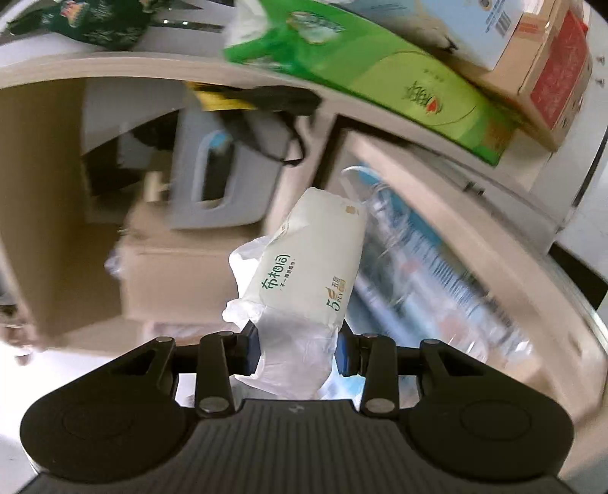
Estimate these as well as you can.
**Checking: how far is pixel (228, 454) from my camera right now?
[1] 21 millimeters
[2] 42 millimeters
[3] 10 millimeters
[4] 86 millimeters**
2

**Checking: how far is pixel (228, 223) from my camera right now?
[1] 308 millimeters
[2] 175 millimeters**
1

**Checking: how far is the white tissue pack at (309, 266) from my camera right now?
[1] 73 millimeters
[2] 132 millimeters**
2

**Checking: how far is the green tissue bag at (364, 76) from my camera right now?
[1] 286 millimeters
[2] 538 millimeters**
1

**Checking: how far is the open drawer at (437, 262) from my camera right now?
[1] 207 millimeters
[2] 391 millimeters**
1

